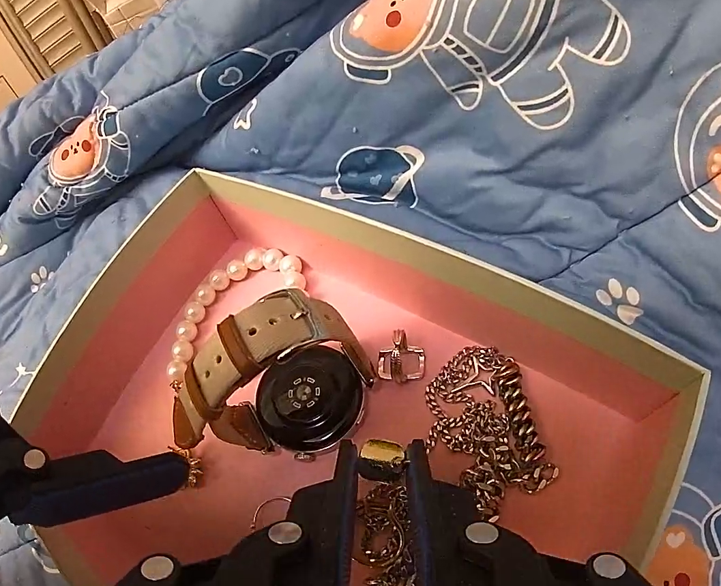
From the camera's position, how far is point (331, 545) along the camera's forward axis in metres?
0.072

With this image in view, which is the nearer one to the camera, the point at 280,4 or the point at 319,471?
the point at 319,471

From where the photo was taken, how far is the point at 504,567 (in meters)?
0.060

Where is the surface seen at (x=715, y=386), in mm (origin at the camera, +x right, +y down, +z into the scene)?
(137, 31, 115)

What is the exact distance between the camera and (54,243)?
0.223 meters

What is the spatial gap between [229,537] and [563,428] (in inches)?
4.91

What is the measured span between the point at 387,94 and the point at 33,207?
219 millimetres

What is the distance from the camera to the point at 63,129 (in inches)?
8.15

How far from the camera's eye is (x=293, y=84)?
176 mm

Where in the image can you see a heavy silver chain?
(481, 420)

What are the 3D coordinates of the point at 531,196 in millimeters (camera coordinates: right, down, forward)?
(66, -39, 153)

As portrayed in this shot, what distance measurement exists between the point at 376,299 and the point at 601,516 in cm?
11.5

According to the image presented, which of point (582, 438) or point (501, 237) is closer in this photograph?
point (582, 438)

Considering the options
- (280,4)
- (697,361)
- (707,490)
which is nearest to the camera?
(707,490)

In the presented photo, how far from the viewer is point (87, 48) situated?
0.824m

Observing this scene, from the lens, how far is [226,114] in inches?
8.27

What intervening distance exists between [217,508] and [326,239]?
0.351 feet

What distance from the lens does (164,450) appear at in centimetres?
14.9
